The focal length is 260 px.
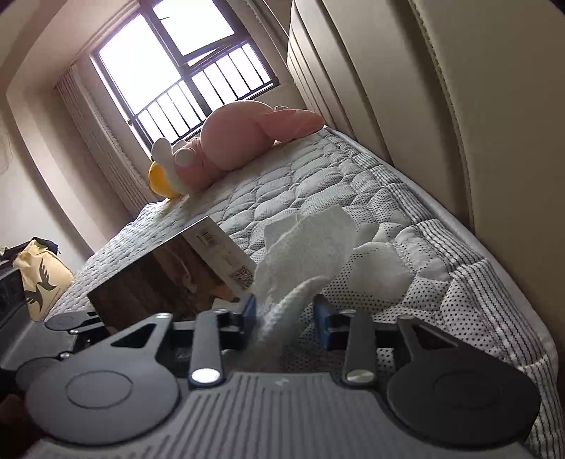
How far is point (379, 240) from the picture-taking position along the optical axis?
0.196 metres

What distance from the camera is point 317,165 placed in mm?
415

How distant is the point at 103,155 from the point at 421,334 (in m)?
2.740

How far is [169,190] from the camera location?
1033mm

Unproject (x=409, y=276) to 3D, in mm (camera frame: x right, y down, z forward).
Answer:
(79, 24, 150)

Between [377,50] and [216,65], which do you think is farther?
[216,65]

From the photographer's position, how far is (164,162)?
30.62 inches

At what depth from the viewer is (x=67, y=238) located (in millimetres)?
1600

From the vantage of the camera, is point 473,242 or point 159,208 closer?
point 473,242

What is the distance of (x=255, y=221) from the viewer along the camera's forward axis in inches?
14.50

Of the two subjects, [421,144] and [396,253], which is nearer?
[396,253]

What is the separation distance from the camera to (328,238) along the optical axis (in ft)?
0.506

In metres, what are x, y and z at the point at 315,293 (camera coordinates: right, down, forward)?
(0.016, 0.028, 0.129)

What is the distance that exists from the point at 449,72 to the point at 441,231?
0.368 feet

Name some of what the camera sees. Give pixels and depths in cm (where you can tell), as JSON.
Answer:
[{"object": "box", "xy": [170, 279]}, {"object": "quilted mattress", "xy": [304, 184], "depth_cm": 37.8}, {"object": "white paper towel", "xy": [300, 261], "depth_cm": 14.3}, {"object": "barred window", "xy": [184, 71]}, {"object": "pink plush toy", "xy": [240, 138], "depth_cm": 70.9}]

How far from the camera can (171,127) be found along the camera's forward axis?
2115 mm

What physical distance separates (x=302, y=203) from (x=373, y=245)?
157 mm

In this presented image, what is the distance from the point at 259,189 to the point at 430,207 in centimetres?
31.8
